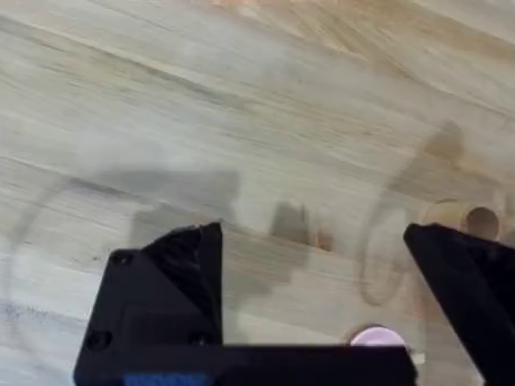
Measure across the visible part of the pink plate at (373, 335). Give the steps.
Real span ≈ 5.7 cm
Edge pixels: (353, 336), (401, 336)
Span in the image = 401 − 353 = 48 px
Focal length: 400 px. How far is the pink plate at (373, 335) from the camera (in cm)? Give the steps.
Distance from the camera = focal length × real span ÷ span in the image = 400 × 5.7 ÷ 48 = 47.5 cm
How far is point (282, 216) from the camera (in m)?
0.459
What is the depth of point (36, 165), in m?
0.417
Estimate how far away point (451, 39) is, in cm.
50.0
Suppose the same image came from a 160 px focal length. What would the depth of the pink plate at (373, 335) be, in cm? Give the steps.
Distance from the camera = focal length × real span ÷ span in the image = 160 × 5.7 ÷ 48 = 19.0 cm
